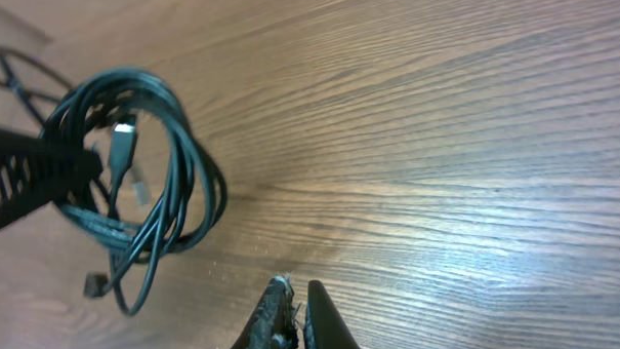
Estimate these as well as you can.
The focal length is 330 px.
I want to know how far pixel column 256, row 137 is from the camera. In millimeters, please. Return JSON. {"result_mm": 371}
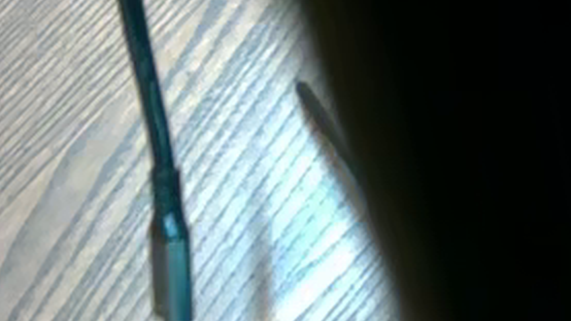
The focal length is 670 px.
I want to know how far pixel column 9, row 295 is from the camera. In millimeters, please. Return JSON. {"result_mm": 318}
